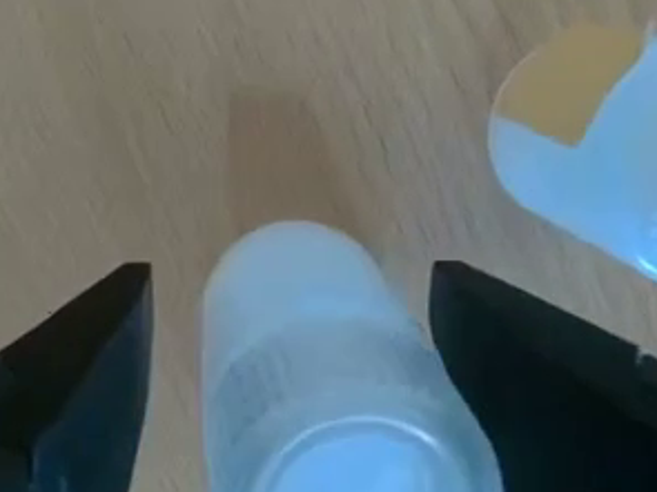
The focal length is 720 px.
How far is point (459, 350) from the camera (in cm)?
9.7
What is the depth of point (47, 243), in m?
0.130
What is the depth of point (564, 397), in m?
0.073
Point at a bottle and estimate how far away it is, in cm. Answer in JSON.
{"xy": [355, 479], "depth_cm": 7.5}
